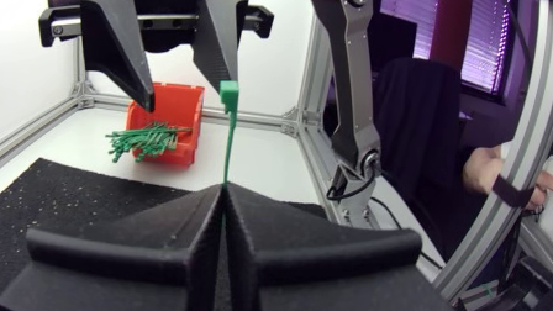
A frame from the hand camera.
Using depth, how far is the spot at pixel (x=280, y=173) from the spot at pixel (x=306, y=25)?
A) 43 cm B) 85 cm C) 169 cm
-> A
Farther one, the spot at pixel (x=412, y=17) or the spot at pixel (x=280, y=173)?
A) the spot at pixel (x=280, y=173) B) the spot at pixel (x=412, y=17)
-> B
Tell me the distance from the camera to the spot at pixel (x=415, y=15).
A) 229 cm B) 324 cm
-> A
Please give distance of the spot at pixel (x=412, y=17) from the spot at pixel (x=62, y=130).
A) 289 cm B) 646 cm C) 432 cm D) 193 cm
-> A
